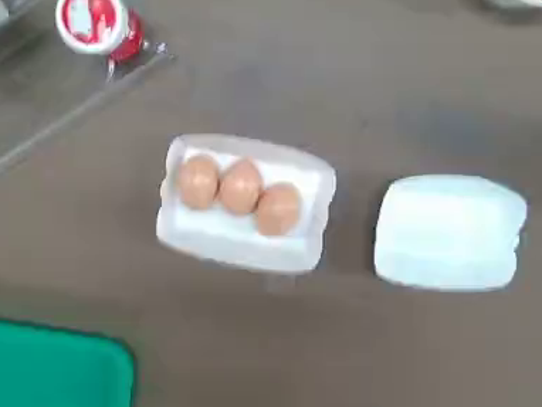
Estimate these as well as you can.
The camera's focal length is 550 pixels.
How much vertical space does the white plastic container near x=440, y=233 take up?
1.5 centimeters
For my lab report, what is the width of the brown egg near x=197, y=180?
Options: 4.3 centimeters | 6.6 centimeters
4.3 centimeters
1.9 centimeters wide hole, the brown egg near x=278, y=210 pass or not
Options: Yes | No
No
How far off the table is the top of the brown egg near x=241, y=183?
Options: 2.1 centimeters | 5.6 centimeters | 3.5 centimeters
3.5 centimeters
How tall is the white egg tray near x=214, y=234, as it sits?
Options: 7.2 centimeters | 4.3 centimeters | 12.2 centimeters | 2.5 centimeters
2.5 centimeters
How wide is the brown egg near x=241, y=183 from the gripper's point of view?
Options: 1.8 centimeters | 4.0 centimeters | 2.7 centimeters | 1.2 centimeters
4.0 centimeters
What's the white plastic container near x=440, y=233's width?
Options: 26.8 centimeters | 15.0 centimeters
15.0 centimeters
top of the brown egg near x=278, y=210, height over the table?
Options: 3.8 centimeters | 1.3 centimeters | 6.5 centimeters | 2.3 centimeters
3.8 centimeters
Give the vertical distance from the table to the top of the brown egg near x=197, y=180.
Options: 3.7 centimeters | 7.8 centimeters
3.7 centimeters
